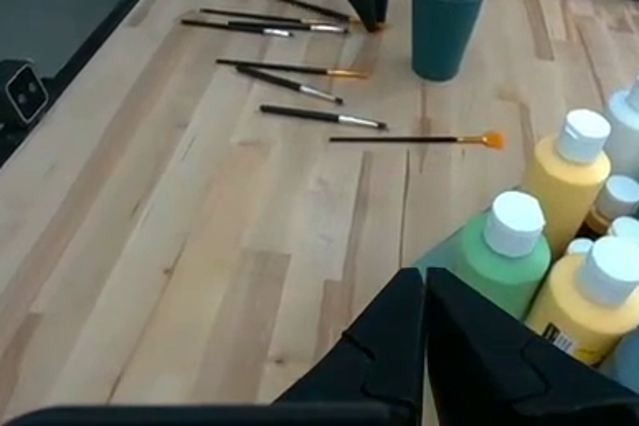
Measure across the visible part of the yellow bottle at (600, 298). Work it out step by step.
True span ~ 4.7 cm
Edge pixels: (554, 268), (638, 323)
Span in pixels = sqrt((638 - 554)**2 + (323 - 268)**2) = 100 px
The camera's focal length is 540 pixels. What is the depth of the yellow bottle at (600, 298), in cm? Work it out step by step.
Distance from the camera = focal length * true span / span in pixels = 540 * 4.7 / 100 = 25.4 cm
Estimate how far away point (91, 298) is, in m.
0.394
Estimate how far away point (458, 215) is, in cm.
48.2
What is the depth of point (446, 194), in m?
0.500
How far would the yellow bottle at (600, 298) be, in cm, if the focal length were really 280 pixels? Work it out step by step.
Distance from the camera = focal length * true span / span in pixels = 280 * 4.7 / 100 = 13.2 cm
